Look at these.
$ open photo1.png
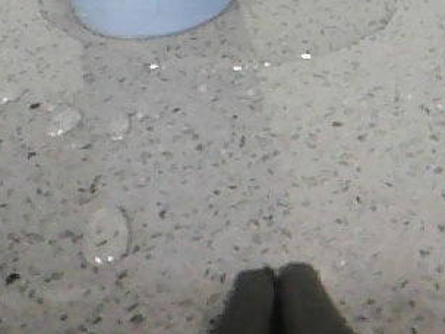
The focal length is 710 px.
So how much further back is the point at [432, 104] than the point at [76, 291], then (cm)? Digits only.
3.5
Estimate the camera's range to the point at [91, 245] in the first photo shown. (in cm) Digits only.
17.2
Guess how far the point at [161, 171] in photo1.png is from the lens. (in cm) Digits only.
18.9
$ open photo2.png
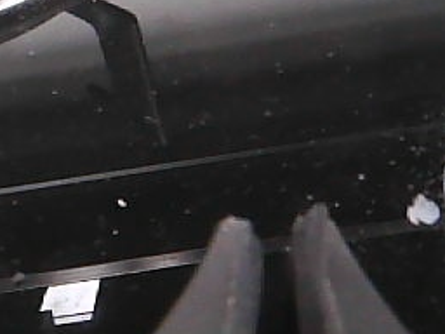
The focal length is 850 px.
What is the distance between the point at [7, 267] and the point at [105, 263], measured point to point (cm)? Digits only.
2.1
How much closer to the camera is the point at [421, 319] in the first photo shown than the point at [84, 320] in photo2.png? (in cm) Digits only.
2.6
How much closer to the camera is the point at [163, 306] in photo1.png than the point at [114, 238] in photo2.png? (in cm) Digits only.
3.1
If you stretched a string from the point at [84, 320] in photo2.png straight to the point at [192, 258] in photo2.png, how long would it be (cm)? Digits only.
2.4
